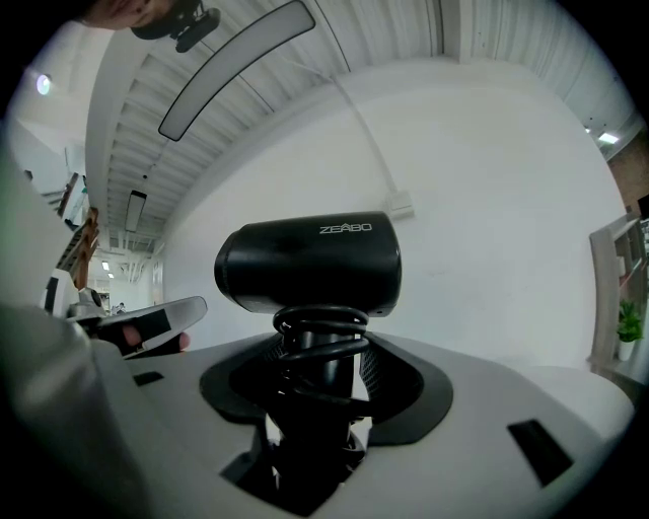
Is the point at (415, 184) more in the foreground than the point at (205, 212)? Answer in JSON.
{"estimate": true}

Is the point at (282, 195) more in the foreground than the point at (426, 200)? Answer in JSON.
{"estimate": false}

Is the point at (294, 188) more in the foreground than the point at (371, 167)? Answer in JSON.
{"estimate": false}

The point at (352, 132) — depth (m)? Answer in JSON.
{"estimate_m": 0.654}

How much distance lies between the point at (205, 212) and the point at (294, 188), point to point (m)? Answer in JSON.
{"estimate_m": 1.070}

